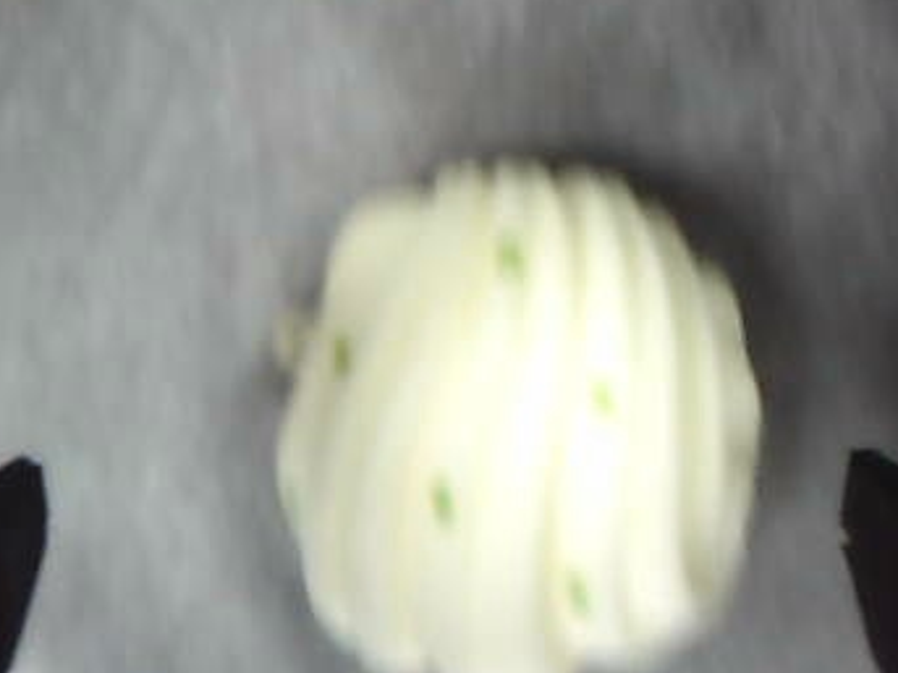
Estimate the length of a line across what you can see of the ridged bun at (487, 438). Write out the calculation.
Real span ≈ 5.2 cm
Edge pixels: (278, 438), (760, 438)
Span in the image = 760 − 278 = 482 px
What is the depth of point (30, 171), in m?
0.154
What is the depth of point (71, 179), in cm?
15.3
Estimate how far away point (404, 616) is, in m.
0.117
